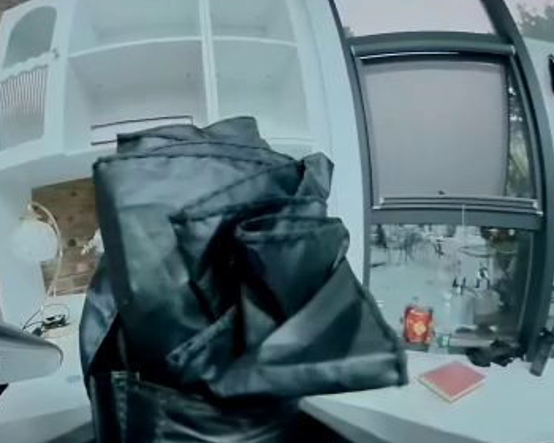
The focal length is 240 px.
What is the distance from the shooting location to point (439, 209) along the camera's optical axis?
40.30 inches

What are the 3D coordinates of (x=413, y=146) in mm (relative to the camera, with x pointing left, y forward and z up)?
(-680, 1182, 390)

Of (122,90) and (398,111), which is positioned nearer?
(122,90)

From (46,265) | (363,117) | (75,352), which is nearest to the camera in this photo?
(75,352)

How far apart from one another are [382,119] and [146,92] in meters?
1.08

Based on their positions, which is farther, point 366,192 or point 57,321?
point 366,192

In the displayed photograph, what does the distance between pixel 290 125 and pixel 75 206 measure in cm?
96.4

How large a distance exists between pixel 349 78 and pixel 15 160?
3.808ft

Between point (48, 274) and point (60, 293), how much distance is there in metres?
0.14

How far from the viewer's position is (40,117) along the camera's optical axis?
1.474 feet

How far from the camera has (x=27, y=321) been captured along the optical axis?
17.36 inches

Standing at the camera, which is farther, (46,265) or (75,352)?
(46,265)

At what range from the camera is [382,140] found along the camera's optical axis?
1229mm

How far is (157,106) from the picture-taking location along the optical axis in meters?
0.78

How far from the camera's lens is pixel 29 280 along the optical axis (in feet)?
1.71

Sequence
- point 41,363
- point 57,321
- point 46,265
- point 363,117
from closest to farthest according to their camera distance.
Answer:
point 41,363 < point 57,321 < point 46,265 < point 363,117

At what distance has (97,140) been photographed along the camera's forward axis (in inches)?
20.21

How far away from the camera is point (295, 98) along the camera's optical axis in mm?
770

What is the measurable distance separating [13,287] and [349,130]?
1221 mm

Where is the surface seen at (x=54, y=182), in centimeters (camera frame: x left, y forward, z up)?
(76.6, 64.3, 18.9)

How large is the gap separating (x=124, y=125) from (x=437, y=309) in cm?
146.8

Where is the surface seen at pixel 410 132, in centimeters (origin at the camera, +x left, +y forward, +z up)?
(-66.9, 118.4, 46.2)

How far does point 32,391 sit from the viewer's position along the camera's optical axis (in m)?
0.21
